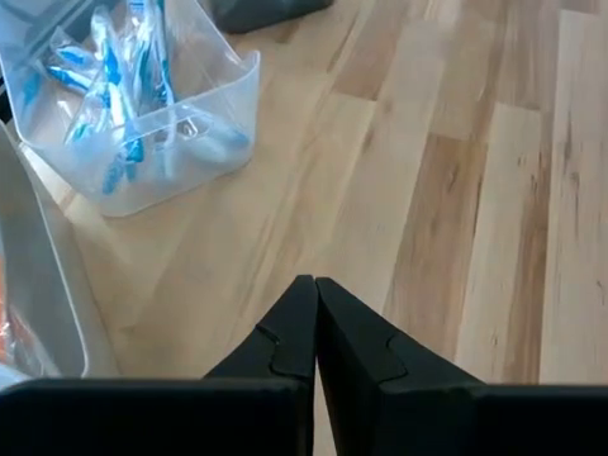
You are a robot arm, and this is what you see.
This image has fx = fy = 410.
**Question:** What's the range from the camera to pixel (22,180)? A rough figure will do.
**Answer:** 0.21 meters

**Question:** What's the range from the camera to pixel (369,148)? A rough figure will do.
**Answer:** 0.31 meters

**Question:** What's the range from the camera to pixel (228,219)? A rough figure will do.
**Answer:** 0.27 meters

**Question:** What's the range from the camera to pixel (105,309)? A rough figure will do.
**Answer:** 0.24 meters

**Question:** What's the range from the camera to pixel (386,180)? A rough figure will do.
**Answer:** 0.29 meters

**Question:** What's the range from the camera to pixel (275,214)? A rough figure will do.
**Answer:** 0.28 meters

